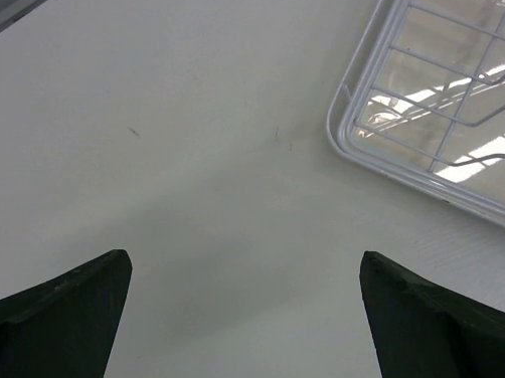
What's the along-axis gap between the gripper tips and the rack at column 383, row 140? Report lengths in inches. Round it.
6 in
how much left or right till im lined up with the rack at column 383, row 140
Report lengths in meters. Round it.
Right 0.11 m
